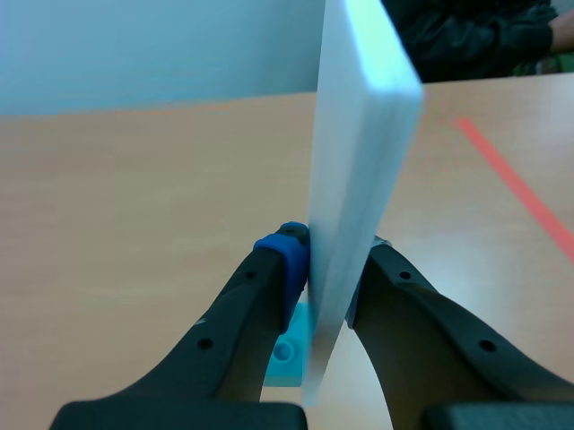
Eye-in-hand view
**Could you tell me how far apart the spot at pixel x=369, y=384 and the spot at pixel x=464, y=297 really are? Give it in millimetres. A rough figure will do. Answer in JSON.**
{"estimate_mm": 100}

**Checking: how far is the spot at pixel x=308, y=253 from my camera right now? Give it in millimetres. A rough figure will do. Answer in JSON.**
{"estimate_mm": 108}

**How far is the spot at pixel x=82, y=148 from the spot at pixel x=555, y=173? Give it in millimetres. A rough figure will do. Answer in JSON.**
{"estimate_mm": 506}

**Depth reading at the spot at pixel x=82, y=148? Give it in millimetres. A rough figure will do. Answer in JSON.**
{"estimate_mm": 394}

